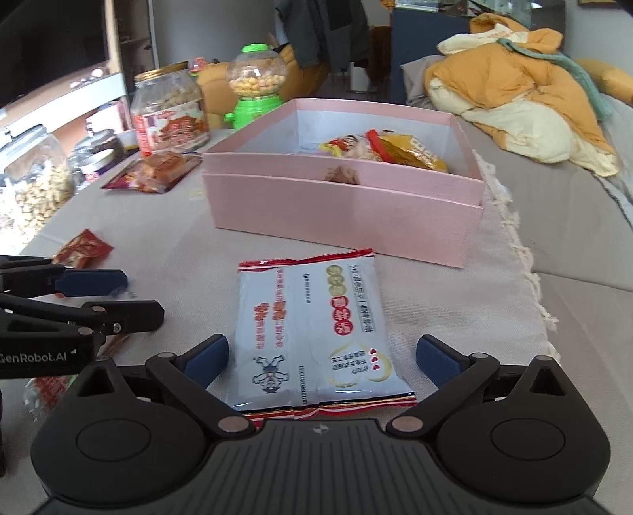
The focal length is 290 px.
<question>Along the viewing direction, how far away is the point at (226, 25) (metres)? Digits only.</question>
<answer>2.76</answer>
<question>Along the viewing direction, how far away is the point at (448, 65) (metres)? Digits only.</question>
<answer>0.76</answer>
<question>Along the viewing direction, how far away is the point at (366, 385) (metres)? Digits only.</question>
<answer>0.12</answer>
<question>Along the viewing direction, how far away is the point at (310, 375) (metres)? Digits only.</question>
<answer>0.12</answer>
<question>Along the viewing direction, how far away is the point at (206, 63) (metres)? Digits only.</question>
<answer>2.74</answer>
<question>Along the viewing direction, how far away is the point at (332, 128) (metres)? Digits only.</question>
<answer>0.33</answer>
